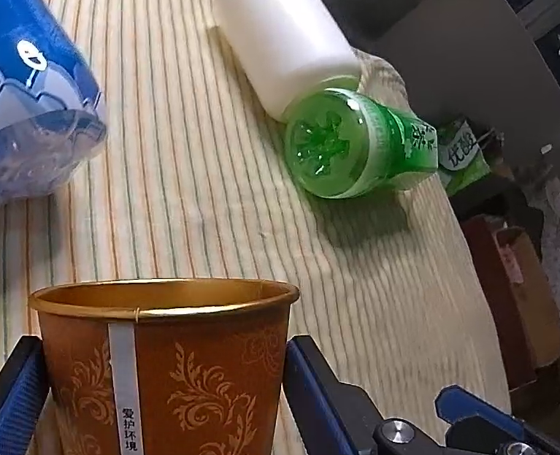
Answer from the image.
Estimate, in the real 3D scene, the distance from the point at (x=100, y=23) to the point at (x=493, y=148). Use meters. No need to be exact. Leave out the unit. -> 0.80
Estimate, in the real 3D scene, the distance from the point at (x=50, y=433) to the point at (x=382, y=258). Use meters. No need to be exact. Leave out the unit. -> 0.24
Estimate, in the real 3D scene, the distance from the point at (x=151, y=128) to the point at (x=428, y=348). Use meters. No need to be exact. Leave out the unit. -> 0.24
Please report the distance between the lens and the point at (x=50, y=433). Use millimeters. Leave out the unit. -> 127
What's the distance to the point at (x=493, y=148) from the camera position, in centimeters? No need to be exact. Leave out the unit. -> 82
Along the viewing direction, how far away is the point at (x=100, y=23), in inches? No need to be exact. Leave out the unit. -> 9
